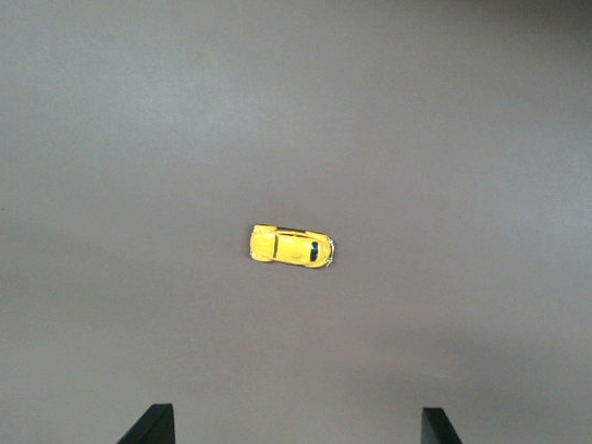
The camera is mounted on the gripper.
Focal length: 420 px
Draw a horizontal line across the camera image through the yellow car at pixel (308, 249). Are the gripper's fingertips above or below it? The gripper's fingertips appear below the yellow car at pixel (308, 249) in the camera image.
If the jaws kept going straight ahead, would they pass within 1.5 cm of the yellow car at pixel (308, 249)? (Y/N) N
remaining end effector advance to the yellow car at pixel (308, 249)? 38.1 cm along the approach axis.
